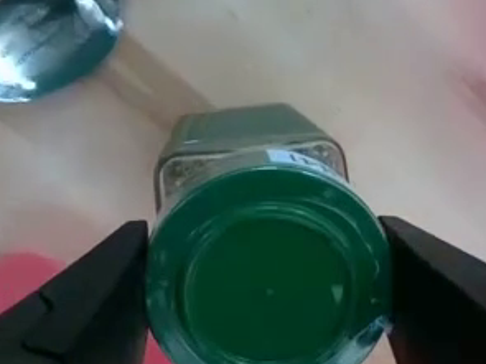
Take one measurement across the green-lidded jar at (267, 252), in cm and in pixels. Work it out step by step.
Actual size ≈ 4.2 cm
Opposite edges: (149, 252), (387, 252)
Apparent size = 387 - 149 = 238 px
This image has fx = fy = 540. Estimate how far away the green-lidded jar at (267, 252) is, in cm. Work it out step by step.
Distance = focal length · actual size / apparent size = 540 · 4.2 / 238 = 9.5 cm
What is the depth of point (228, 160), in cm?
10.5
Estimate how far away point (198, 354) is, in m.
0.094
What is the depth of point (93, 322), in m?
0.067
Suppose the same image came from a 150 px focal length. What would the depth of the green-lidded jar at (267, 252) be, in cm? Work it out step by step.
Distance = focal length · actual size / apparent size = 150 · 4.2 / 238 = 2.6 cm
